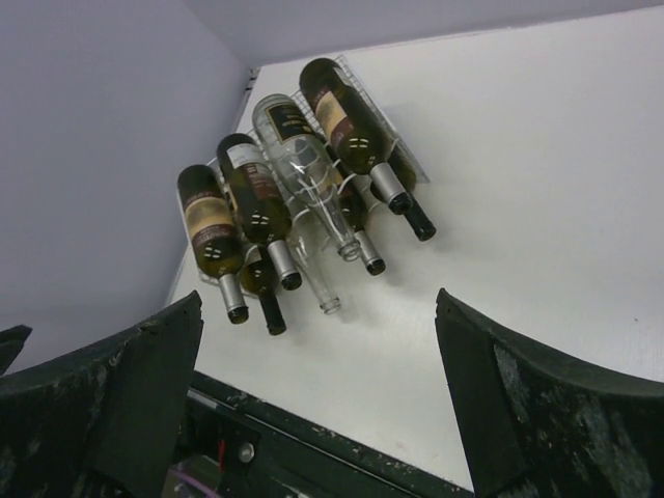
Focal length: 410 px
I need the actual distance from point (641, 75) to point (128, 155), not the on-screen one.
approx. 87.5 centimeters
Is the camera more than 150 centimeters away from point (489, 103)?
no
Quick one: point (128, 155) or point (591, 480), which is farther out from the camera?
point (128, 155)
